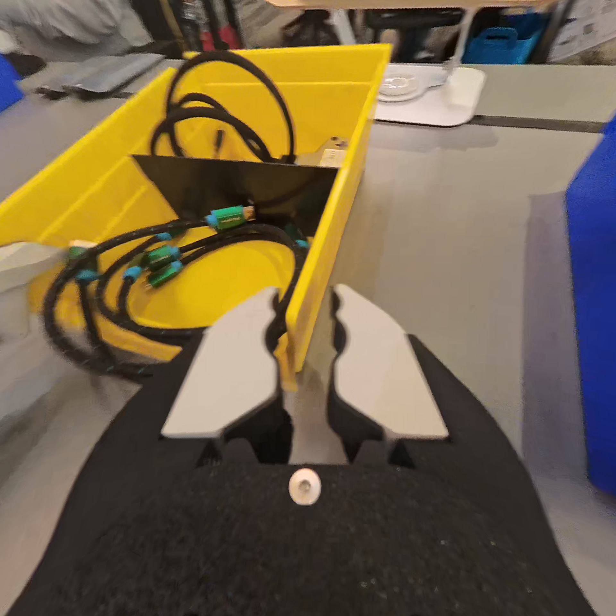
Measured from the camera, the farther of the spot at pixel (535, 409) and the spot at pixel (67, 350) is the spot at pixel (535, 409).
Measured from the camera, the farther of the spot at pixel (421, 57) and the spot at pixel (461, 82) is the spot at pixel (421, 57).
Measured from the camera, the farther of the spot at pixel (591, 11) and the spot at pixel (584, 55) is the spot at pixel (584, 55).
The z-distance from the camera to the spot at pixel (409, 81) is 379 mm.
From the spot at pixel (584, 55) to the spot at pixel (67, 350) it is 2982 mm.
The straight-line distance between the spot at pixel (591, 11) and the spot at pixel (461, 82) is 1936 mm.
